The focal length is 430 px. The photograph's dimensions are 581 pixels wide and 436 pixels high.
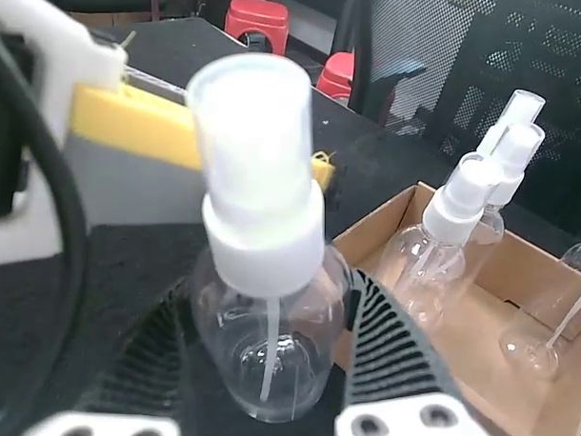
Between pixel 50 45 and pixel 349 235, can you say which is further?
pixel 349 235

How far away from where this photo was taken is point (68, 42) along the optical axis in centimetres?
11.0

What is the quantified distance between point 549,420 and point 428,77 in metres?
0.538

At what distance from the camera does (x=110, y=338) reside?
0.248 meters

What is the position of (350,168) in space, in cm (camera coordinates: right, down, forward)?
(6.1, -5.0, 43.7)

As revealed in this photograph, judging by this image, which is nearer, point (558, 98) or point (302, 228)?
point (302, 228)

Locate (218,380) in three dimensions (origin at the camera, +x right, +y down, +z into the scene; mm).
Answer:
(-40, 91, 243)

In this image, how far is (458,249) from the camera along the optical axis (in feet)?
0.701

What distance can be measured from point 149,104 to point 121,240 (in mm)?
196

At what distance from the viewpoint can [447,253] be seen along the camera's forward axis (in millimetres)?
215

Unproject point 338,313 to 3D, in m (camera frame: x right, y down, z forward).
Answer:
(0.013, 0.026, 0.118)

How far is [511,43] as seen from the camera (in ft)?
1.835

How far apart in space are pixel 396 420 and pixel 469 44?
2.075ft

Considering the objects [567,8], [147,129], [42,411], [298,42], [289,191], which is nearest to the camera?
[289,191]

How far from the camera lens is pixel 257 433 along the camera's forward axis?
0.225m

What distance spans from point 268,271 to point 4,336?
0.686 ft

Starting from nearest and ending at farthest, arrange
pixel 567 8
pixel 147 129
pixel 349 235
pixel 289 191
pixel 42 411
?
1. pixel 289 191
2. pixel 147 129
3. pixel 42 411
4. pixel 349 235
5. pixel 567 8

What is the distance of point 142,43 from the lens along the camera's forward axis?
22.54 inches

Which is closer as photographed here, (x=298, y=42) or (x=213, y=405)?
(x=213, y=405)

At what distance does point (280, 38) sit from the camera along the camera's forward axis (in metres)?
2.020

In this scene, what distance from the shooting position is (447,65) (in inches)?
25.01

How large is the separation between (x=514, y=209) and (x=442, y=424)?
416 millimetres

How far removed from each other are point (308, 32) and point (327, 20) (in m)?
0.133
